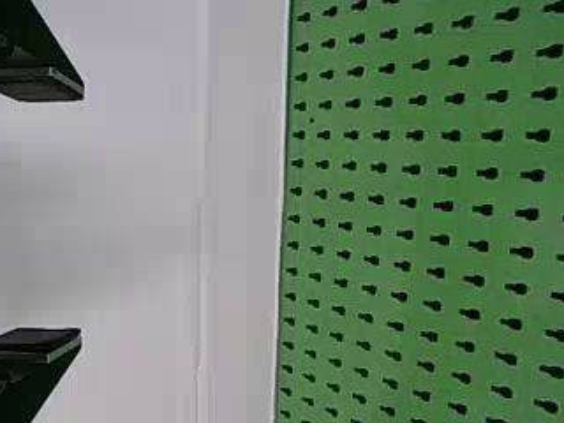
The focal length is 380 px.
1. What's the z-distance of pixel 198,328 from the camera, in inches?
Close to 22.4 in.
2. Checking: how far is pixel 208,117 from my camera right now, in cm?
Approximately 53.4 cm.
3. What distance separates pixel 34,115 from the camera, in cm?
Close to 34.7 cm.
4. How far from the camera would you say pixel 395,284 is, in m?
Pixel 395,284 sits about 0.609 m away.
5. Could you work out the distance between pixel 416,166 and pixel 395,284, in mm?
Around 185 mm, point to point.
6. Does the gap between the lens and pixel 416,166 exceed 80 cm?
no
